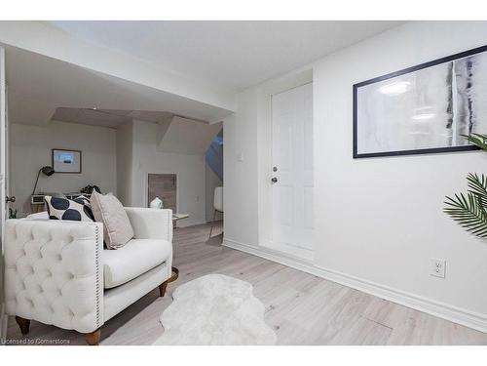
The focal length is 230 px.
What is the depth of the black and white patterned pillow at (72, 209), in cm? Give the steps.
Endpoints: (47, 210), (92, 214)
Real size ≈ 29.7 cm
Size in the image = √((92 − 47)² + (214 − 210)²) = 45 px
Depth = focal length × real size ÷ size in the image = 230 × 29.7 ÷ 45 = 151.8 cm
